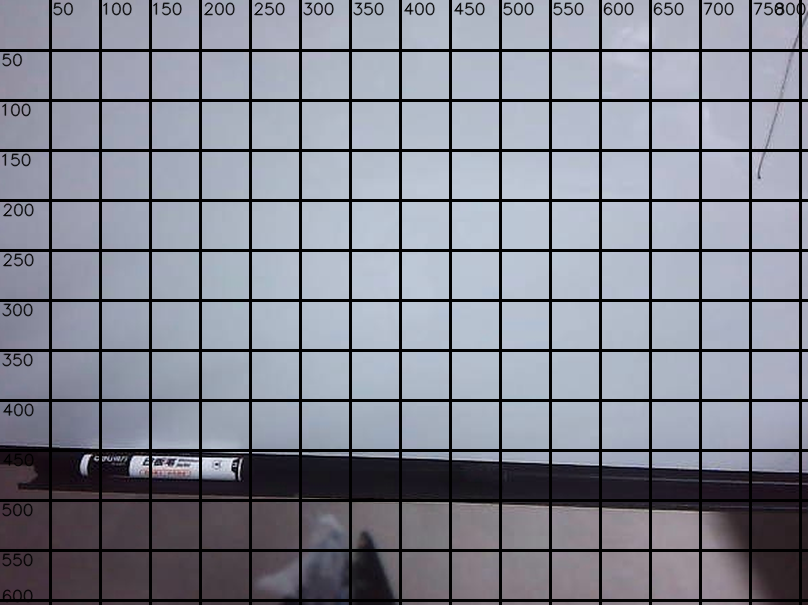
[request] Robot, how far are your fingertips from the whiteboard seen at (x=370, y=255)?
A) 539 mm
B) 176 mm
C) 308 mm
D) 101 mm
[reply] C)
